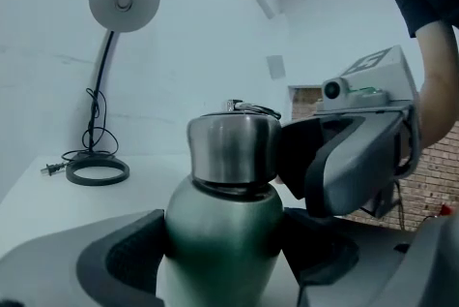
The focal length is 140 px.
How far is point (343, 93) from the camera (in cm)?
11.5
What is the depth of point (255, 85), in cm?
114.5
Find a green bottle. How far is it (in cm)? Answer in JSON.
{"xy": [223, 251], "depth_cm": 6.8}
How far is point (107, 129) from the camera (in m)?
0.411
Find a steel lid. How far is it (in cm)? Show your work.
Location: (233, 149)
Edges: (233, 111), (233, 186)
Size in pixels = 186 - 111 = 75 px
Real size ≈ 3.9 cm
Depth = focal length · real size / size in pixels = 140 · 3.9 / 75 = 7.3 cm
